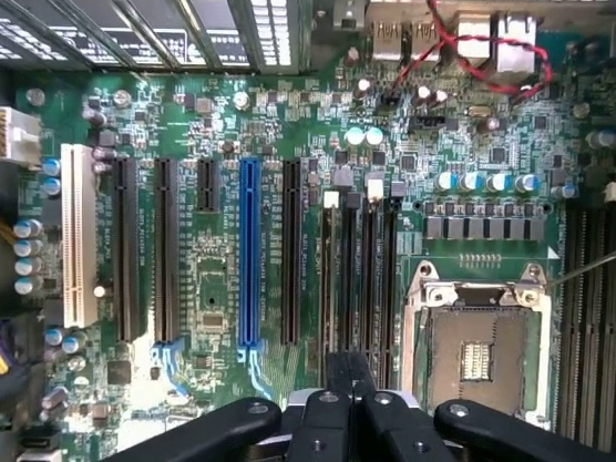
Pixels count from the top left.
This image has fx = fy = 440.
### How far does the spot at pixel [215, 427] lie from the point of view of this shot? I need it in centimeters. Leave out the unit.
9

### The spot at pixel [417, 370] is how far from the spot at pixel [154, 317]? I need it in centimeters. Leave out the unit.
14

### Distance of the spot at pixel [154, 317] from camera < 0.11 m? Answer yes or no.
no

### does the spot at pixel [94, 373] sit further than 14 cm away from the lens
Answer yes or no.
yes

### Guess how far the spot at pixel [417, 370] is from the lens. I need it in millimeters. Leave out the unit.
220

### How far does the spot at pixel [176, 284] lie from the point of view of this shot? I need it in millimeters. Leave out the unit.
217

